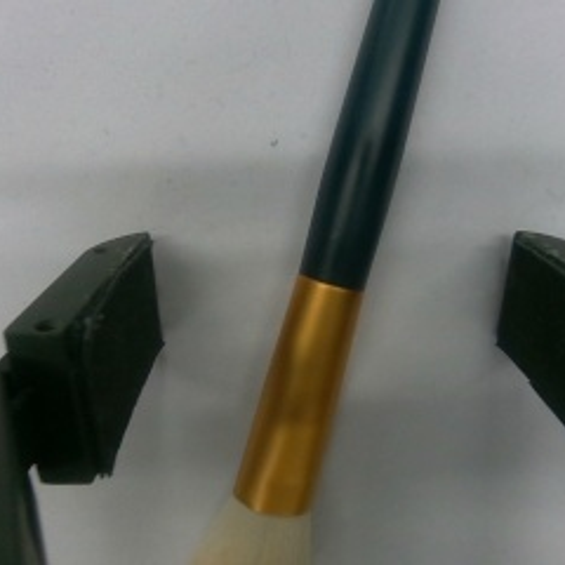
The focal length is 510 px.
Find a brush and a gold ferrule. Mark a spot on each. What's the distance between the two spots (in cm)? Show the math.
Brush: pixel (262, 526), depth: about 9.7 cm
Gold ferrule: pixel (300, 396), depth: about 9.4 cm
Offset in the image plane: about 2.6 cm
Depth offset = 9.7 - 9.4 = 0.3 cm
Distance = sqrt(offset in the image plane^2 + depth offset^2) = sqrt(2.6^2 + 0.3^2) = 2.6 cm
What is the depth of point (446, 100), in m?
0.09
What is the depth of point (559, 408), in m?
0.08
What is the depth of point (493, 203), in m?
0.10
